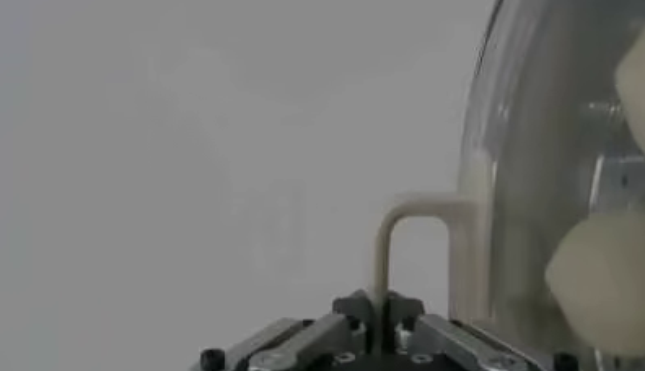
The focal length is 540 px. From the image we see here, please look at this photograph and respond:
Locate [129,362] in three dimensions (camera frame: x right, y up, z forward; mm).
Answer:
(-192, -175, 543)

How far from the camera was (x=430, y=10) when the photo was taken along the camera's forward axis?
0.534m

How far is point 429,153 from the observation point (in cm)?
53.7

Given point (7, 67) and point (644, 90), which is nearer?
point (644, 90)

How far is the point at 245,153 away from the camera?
1.748ft

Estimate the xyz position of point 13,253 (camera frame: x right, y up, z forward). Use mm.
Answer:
(-305, -66, 541)

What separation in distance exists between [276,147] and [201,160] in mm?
75

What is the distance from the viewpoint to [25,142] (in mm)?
538

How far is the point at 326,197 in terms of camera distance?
535 millimetres

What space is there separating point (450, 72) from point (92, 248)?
0.399 metres

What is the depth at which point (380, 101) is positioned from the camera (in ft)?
1.753

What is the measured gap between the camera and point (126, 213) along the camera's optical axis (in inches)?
21.22

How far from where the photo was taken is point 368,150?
1.756 feet

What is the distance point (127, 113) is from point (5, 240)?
0.174 metres

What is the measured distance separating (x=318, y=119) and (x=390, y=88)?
7.8cm

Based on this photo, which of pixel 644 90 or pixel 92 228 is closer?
pixel 644 90

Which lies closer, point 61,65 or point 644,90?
point 644,90

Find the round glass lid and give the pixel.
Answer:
[538,119]
